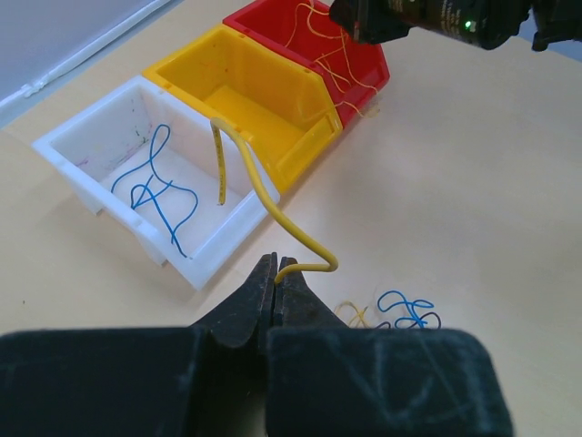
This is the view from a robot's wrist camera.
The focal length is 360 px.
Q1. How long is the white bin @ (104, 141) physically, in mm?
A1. Maybe 179 millimetres.

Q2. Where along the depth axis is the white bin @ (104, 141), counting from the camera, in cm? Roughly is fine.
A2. Depth: 34 centimetres.

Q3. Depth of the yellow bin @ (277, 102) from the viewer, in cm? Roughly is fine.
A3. About 42 centimetres.

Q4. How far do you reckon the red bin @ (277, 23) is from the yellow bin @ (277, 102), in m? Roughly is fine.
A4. Best guess: 0.12 metres.

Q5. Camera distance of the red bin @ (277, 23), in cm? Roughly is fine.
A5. Depth: 46 centimetres.

